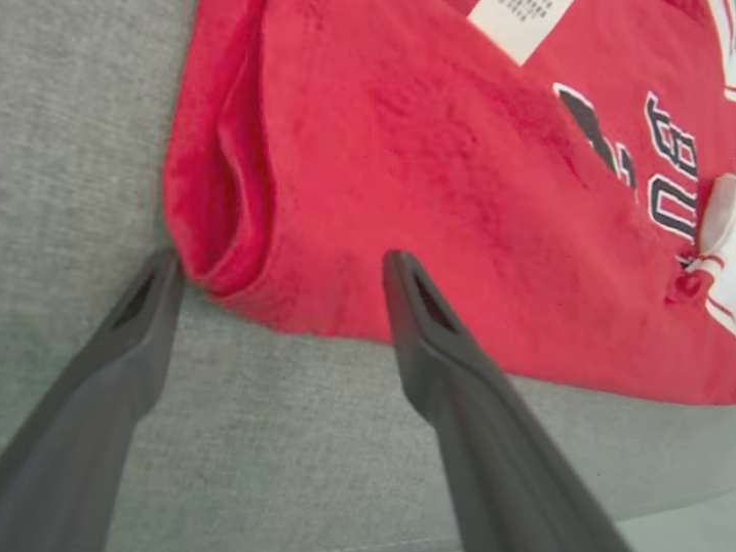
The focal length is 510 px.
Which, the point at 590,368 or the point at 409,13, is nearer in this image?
the point at 409,13

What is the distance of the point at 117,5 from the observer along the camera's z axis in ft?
0.31

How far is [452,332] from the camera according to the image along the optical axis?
0.09 metres

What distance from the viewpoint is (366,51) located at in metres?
0.14

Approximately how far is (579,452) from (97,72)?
0.25 metres

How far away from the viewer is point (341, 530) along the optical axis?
15.6cm

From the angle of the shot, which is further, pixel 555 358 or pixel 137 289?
pixel 555 358

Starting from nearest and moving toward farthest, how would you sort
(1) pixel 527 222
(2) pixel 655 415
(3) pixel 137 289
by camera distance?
(3) pixel 137 289
(1) pixel 527 222
(2) pixel 655 415

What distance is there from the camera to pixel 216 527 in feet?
0.41

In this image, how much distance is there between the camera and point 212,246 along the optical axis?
0.11 m

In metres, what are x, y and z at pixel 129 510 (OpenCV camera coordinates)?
(-0.054, 0.054, 0.110)

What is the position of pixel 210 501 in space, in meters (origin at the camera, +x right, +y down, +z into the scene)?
(-0.039, 0.057, 0.124)

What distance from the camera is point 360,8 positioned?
13.6 centimetres

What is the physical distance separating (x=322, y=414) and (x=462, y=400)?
0.07 meters

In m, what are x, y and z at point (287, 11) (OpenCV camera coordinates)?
(-0.019, -0.066, 0.119)

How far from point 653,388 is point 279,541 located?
20.2cm

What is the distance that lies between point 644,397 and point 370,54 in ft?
0.71

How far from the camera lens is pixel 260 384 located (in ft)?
0.42

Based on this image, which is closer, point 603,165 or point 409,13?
point 409,13

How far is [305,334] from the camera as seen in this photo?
0.447 feet

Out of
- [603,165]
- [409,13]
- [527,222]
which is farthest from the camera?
[603,165]

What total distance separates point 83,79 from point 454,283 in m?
0.12

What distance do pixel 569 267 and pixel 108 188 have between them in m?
0.17
